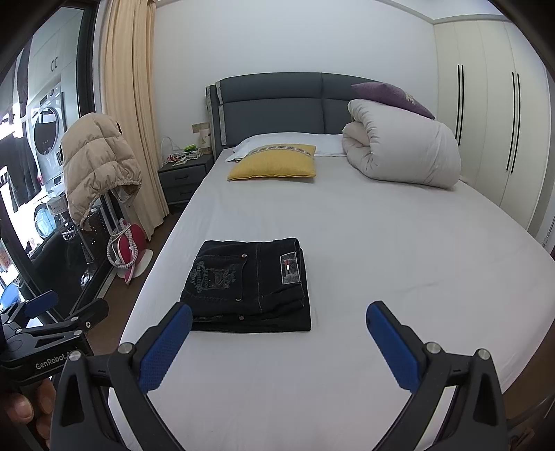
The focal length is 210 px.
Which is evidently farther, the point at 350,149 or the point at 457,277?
the point at 350,149

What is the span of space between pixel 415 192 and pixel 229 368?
109.2cm

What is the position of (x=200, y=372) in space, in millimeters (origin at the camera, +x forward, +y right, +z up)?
(298, -129, -224)

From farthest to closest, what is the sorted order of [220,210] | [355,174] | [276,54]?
[276,54], [355,174], [220,210]

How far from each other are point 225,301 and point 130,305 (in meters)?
1.248

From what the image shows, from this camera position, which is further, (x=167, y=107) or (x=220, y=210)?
(x=167, y=107)

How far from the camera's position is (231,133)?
6.031ft

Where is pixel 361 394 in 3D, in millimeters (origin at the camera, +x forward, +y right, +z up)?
(255, 131, -242)

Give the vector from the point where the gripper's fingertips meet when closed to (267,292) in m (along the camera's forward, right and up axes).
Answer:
(0.288, -0.020, -0.068)

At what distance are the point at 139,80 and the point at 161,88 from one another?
379mm

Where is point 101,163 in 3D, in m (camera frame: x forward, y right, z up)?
(0.890, -1.034, 0.447)

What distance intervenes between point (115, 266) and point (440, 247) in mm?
2088

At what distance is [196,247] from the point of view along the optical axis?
60.6cm

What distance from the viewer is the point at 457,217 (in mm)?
717

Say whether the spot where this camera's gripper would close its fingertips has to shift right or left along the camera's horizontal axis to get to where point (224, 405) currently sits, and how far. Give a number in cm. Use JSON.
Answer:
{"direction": "left", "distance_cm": 8.2}

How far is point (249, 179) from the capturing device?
3.514 ft

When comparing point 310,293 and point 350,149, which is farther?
point 350,149

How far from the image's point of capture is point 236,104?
1.689 meters

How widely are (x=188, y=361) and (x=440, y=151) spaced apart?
1294 mm

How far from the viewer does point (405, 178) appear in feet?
3.113

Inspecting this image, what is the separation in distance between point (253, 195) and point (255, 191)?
1.60 inches

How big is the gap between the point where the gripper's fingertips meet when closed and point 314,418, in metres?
0.252

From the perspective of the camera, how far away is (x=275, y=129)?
183.3 centimetres

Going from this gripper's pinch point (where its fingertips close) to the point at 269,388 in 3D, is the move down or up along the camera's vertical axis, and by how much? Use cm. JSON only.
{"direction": "down", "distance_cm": 19.4}

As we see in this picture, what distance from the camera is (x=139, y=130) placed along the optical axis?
1.408 metres

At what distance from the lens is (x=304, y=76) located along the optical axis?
155.7 centimetres

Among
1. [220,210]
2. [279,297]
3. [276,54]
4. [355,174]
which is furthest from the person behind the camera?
[276,54]
